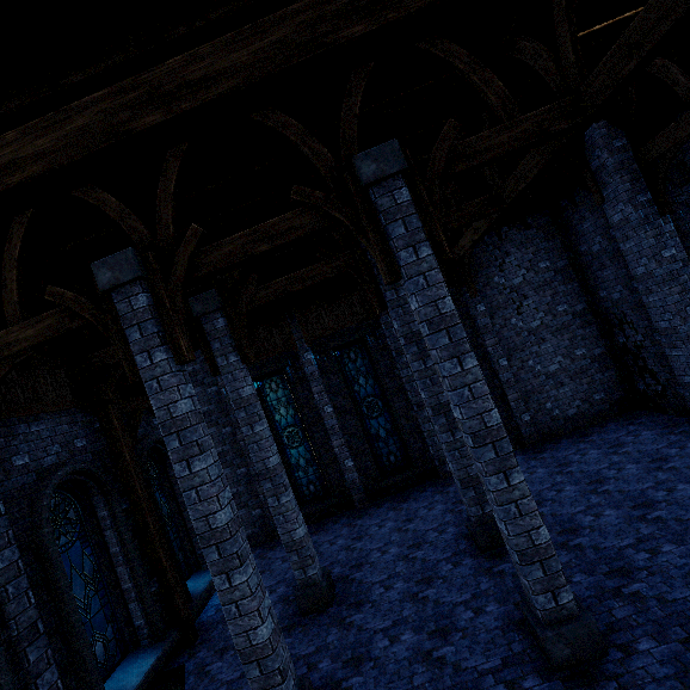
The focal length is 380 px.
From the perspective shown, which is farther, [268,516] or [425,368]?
[268,516]

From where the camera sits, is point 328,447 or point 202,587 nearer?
point 202,587

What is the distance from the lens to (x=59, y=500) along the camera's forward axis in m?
7.44

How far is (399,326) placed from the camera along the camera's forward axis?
8309 millimetres

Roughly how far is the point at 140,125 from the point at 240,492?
12.5 m

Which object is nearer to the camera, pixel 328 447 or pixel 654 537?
pixel 654 537

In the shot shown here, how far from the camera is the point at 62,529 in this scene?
286 inches

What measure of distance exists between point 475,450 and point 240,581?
3.66 meters

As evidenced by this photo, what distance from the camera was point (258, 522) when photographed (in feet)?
42.5

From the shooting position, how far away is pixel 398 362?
12.9 metres

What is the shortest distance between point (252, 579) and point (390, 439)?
859 cm

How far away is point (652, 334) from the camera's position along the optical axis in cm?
1084

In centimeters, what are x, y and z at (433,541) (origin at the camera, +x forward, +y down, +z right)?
(907, 470, 211)

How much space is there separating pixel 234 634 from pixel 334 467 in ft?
26.7

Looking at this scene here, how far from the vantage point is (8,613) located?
544cm

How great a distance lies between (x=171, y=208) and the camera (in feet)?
18.9

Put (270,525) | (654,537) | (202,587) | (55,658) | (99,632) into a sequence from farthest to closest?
(270,525)
(202,587)
(99,632)
(654,537)
(55,658)

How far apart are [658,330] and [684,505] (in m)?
4.89

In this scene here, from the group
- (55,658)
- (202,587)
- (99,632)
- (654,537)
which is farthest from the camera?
(202,587)

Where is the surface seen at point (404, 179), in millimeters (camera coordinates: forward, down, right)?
(5388, -2292, 813)

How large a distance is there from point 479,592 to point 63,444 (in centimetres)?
850

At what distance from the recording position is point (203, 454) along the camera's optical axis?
5.29 m

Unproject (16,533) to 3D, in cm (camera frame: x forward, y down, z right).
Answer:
(602, 307, -536)
